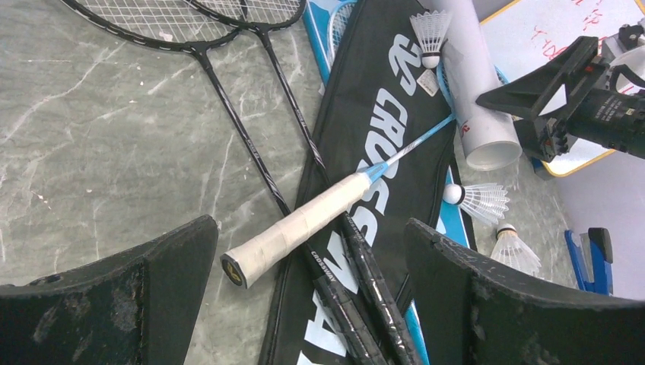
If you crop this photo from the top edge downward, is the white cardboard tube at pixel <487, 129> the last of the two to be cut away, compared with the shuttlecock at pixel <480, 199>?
no
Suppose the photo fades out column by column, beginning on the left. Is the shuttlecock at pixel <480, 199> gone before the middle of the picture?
no
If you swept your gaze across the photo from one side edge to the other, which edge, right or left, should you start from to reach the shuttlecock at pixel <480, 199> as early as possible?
right
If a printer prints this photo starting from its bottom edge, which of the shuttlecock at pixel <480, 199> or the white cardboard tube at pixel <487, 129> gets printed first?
the shuttlecock
